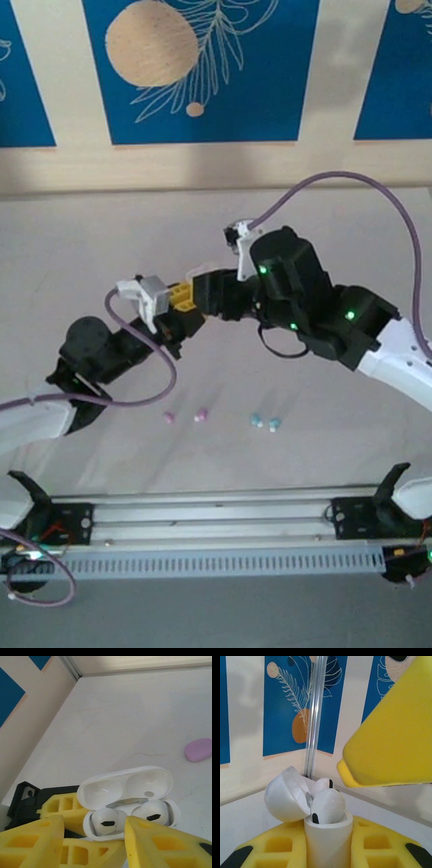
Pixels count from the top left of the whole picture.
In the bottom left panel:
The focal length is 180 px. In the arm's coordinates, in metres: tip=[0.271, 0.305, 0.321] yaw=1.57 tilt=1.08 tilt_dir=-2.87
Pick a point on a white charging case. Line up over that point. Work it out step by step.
White charging case: pixel (128, 783)
Going straight down, the gripper lands at: (100, 826)
Error right in the image ≈ 0.019 m
Error up in the image ≈ 0.023 m
Image right, in the arm's axes = (cos(yaw), sin(yaw)) = (cos(1.57), sin(1.57)) = (0.001, 1.000)
Image up, in the arm's axes = (-sin(yaw), cos(yaw)) = (-1.000, 0.001)
Move = error right * image right + error up * image up = 0.019 * (0.001, 1.000) + 0.023 * (-1.000, 0.001) = (-0.023, 0.019) m
Target = tip + move = (0.271, 0.305) + (-0.023, 0.019) = (0.248, 0.324) m
Distance to move = sqrt((-0.023)^2 + 0.019^2) = 0.030 m
Lined up before moving (within 0.02 m)? 0.030 >= 0.02, so no
